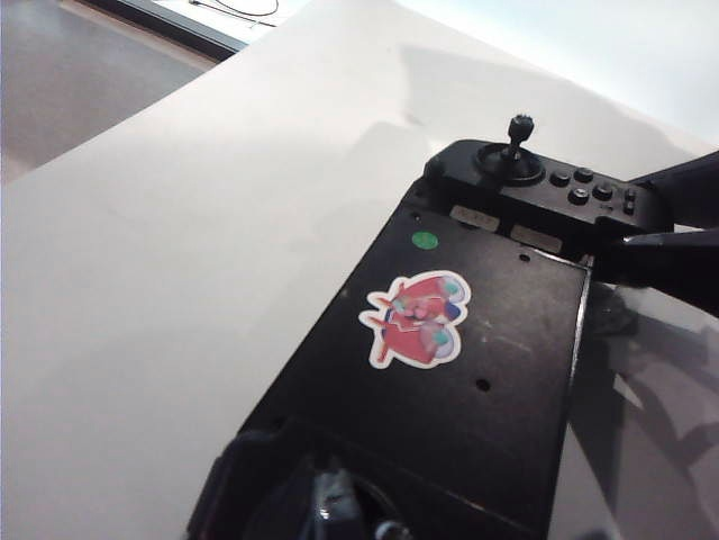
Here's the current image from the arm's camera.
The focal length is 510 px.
The red sticker at pixel (417,320) is how far from the twin stick at pixel (518,134)?
=> ~9.7 centimeters
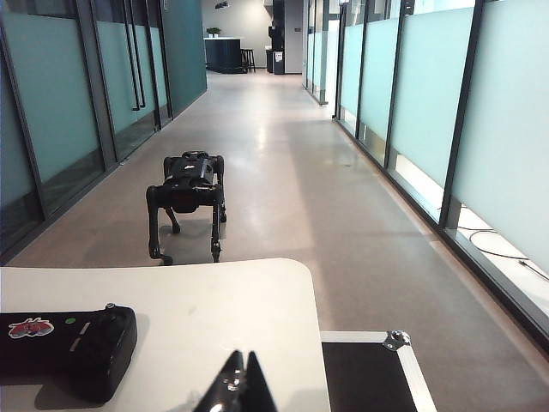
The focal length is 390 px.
The robot dog at pixel (186,202) is how far from the spot at (473,270)?
=> ~132.9 centimeters
